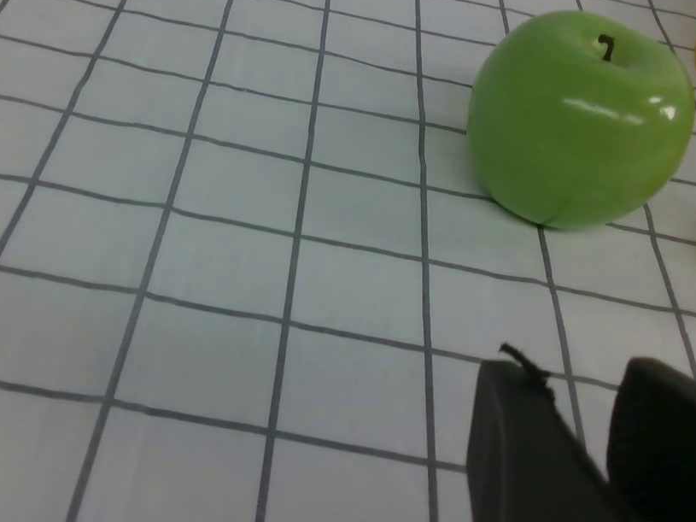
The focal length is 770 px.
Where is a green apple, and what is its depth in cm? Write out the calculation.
Pixel: (583, 106)
Endpoints: (477, 78), (677, 168)
Span in pixels = sqrt((677 - 477)^2 + (168 - 78)^2) = 219 px
Actual span ≈ 7.6 cm
Distance from the camera = focal length * actual span / span in pixels = 770 * 7.6 / 219 = 26.7 cm
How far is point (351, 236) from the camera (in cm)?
28.0
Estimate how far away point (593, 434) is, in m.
0.12
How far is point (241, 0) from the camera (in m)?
0.38
